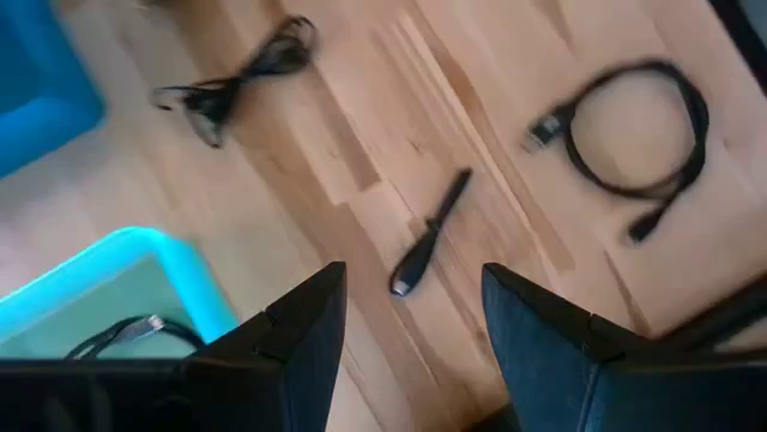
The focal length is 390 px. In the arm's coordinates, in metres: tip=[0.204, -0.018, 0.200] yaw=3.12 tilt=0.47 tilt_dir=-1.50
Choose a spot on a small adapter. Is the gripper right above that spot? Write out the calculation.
Small adapter: at (428, 234)
Spot straight below the gripper: (411, 274)
Offset right in the picture ~ 0.013 m
Offset up in the picture ~ 0.031 m
Picture right, in the arm's axes = (cos(yaw), sin(yaw)) = (cos(3.12), sin(3.12)) = (-1.000, 0.022)
Picture up, in the arm's axes = (-sin(yaw), cos(yaw)) = (-0.022, -1.000)
Move = offset right * picture right + offset up * picture up = 0.013 * (-1.000, 0.022) + 0.031 * (-0.022, -1.000) = (-0.014, -0.031) m
Goal = tip + move = (0.204, -0.018) + (-0.014, -0.031) = (0.190, -0.049) m
Distance to move = sqrt((-0.014)**2 + (-0.031)**2) = 0.034 m
Lined up (within 0.02 m)? 0.034 >= 0.02, so no
